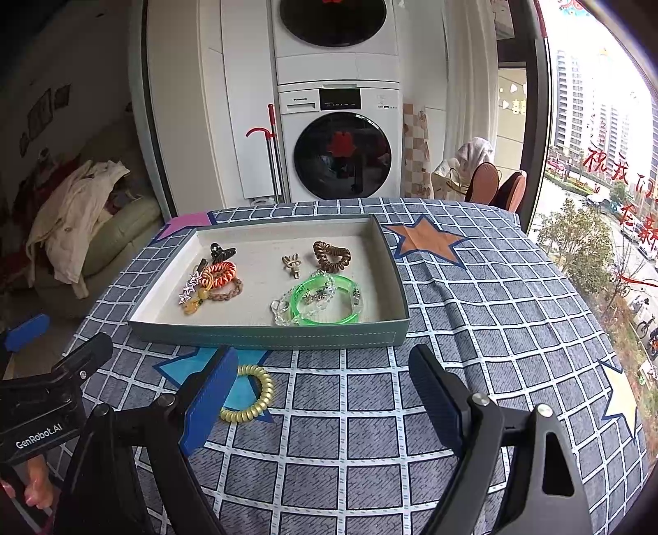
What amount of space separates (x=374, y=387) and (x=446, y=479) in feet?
0.325

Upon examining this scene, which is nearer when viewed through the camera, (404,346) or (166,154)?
(404,346)

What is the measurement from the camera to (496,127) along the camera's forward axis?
77.0 centimetres

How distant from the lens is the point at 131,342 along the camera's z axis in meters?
0.233

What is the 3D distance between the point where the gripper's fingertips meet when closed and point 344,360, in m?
0.092

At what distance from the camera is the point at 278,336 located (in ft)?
0.690

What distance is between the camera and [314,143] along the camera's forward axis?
43.79 inches

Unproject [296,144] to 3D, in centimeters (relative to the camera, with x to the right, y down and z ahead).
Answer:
(-12.5, -67.4, 111.8)

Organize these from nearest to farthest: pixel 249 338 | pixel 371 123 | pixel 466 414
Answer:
1. pixel 466 414
2. pixel 249 338
3. pixel 371 123

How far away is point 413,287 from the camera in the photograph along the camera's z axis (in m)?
0.281

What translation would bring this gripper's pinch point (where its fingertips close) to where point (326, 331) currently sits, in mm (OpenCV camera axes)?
(2, 4, 74)

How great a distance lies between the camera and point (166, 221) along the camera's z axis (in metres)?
1.084

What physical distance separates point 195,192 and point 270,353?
3.374ft

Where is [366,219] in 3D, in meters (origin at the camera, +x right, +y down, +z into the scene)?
(0.065, -0.091, 0.362)

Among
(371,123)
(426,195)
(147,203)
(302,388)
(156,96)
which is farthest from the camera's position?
(426,195)

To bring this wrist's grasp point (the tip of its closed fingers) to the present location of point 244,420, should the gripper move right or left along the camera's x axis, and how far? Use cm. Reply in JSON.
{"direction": "left", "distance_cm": 6.1}

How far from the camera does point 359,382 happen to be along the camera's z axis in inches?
7.69

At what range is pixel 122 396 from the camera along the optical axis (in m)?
0.177

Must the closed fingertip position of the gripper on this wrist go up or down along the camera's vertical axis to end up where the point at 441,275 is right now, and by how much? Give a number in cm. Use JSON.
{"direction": "up", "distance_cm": 4.4}

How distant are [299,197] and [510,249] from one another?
3.721ft

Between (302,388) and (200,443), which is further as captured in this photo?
(302,388)

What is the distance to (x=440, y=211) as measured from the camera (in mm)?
439

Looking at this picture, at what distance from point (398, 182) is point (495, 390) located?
4.206ft

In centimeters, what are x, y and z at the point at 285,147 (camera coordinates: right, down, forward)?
(-18.3, -66.5, 112.8)

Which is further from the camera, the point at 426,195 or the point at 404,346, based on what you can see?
the point at 426,195

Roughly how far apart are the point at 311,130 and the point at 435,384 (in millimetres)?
1255

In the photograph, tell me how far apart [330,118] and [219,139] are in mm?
526
